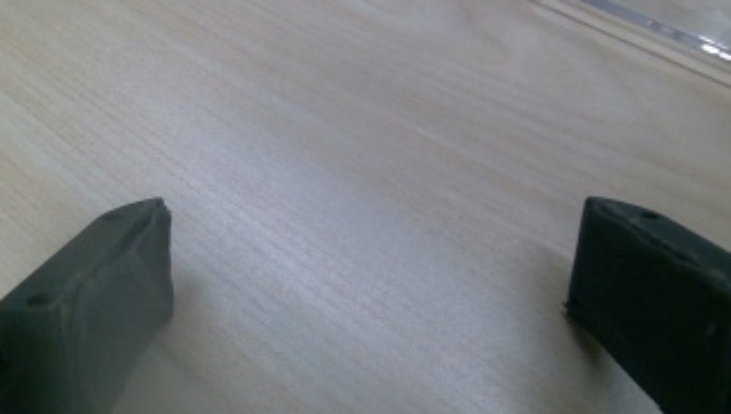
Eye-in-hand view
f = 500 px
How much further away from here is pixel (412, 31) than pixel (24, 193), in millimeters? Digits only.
30
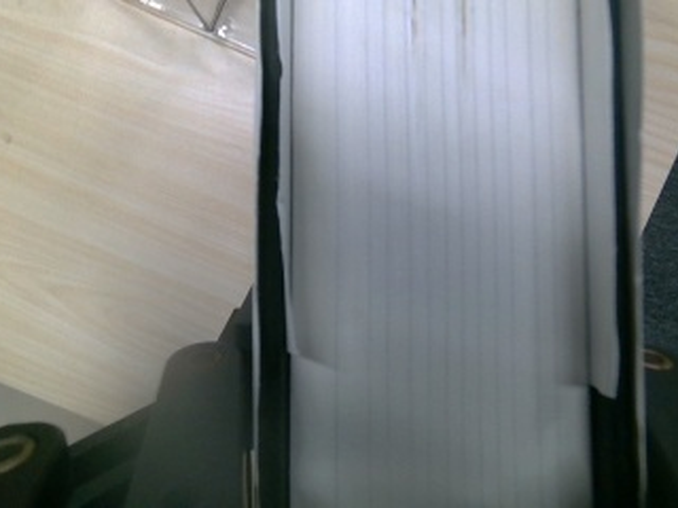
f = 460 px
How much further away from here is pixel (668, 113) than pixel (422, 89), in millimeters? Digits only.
214
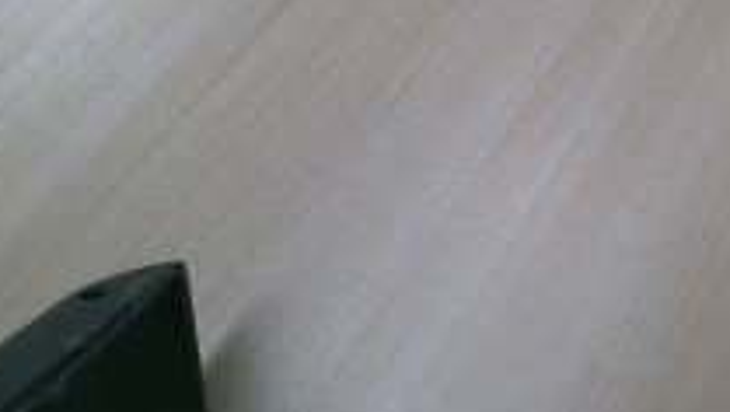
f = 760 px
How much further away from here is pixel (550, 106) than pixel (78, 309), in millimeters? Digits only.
38
